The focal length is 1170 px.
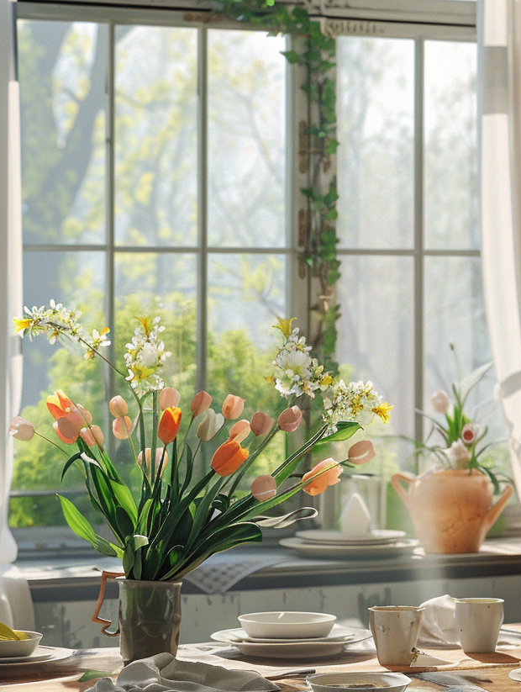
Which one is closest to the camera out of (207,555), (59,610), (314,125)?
(207,555)

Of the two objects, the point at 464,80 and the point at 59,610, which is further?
the point at 464,80

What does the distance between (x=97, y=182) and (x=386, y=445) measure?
112 centimetres

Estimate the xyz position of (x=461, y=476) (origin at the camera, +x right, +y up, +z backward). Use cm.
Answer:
(55, -36, -323)

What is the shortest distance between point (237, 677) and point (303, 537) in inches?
60.6

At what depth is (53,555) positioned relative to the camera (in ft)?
10.3

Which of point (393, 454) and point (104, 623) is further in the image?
point (393, 454)

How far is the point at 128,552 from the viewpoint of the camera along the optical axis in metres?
1.87

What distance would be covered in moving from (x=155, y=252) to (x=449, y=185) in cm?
96

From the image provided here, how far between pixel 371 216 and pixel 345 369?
1.54 ft

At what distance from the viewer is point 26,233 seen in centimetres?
318

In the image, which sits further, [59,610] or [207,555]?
[59,610]

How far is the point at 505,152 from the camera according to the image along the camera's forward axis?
341 centimetres

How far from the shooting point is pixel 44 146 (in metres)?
3.18

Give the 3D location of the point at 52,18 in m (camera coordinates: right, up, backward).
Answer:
(-0.57, 0.89, -3.20)

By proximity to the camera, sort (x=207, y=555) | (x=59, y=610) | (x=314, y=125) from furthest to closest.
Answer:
1. (x=314, y=125)
2. (x=59, y=610)
3. (x=207, y=555)

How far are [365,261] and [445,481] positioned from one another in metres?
0.70

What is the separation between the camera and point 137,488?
3227 millimetres

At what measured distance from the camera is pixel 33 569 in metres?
3.01

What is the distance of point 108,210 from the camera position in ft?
10.6

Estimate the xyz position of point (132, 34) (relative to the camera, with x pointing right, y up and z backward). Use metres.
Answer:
(-0.36, 0.87, -3.27)

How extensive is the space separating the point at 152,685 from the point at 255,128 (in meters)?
2.09

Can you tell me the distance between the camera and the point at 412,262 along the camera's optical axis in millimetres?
3527
